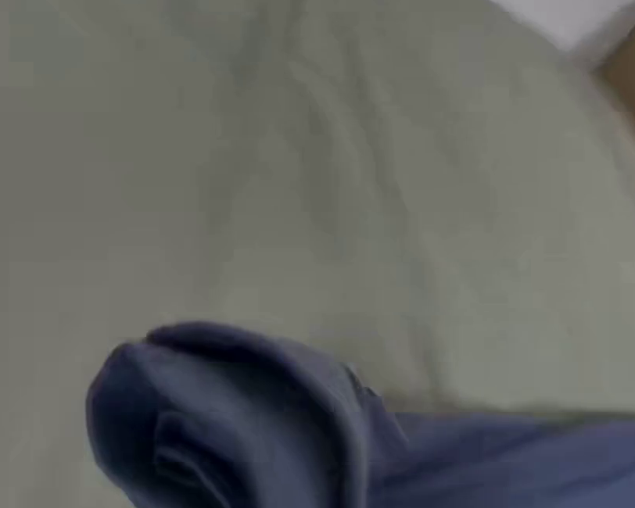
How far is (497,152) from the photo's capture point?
354 mm

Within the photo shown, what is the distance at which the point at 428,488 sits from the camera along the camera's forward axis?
166mm

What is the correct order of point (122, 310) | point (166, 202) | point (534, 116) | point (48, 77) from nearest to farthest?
point (122, 310) < point (166, 202) < point (48, 77) < point (534, 116)

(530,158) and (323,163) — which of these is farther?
(530,158)

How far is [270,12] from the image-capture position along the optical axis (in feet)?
1.19

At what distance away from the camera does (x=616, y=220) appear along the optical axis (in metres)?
0.39

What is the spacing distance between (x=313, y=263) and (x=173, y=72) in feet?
0.52

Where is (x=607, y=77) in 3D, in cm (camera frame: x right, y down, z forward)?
(78.1, -49.0, 99.3)

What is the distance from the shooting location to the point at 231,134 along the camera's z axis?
0.799 feet

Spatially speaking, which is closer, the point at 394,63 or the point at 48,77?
the point at 48,77

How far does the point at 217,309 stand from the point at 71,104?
0.15 meters

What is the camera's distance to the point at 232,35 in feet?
1.03

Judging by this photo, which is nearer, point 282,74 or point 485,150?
point 282,74

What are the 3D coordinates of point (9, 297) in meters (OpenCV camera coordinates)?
(-0.121, 0.014, 0.146)

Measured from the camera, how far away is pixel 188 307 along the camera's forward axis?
0.566ft

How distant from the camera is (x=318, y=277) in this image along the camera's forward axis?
20.5 cm

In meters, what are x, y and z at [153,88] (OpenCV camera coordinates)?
(-0.095, -0.103, 0.246)

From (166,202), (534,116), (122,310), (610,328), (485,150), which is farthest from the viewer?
(534,116)

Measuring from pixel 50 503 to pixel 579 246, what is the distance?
0.37m

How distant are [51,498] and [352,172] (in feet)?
0.73

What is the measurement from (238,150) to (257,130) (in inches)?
0.94

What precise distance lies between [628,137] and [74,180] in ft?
2.68

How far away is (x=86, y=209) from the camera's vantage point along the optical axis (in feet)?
0.60
